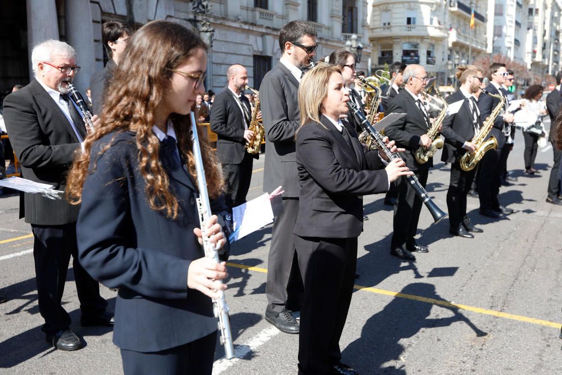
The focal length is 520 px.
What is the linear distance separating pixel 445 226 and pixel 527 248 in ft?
4.08

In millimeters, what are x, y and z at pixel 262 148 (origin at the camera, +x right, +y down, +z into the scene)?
(-604, -1283, 17344)

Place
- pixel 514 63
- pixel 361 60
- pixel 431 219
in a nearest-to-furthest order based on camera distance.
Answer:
pixel 431 219 → pixel 361 60 → pixel 514 63

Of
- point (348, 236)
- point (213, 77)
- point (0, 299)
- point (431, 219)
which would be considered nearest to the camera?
point (348, 236)

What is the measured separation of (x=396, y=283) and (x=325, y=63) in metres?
2.57

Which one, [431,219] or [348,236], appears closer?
[348,236]

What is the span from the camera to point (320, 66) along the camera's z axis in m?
3.16

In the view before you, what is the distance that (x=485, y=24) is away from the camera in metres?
72.8

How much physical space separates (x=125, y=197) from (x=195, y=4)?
67.2 feet

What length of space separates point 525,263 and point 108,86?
5207 mm

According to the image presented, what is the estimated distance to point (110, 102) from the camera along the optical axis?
67.9 inches

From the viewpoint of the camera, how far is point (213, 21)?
22.5 meters

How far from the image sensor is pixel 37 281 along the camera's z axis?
3.60 meters

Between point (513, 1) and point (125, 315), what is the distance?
294 ft

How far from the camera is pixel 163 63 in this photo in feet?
5.47

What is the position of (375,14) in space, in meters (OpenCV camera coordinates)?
(9.93, -18.09, 54.97)

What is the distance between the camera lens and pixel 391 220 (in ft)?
25.2

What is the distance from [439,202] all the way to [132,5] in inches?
552

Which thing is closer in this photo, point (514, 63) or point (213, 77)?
point (213, 77)

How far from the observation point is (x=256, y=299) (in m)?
4.57

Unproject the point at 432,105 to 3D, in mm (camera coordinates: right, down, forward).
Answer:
(2435, -1319, 8430)

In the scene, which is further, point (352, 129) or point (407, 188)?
point (407, 188)

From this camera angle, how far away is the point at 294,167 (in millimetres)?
4059
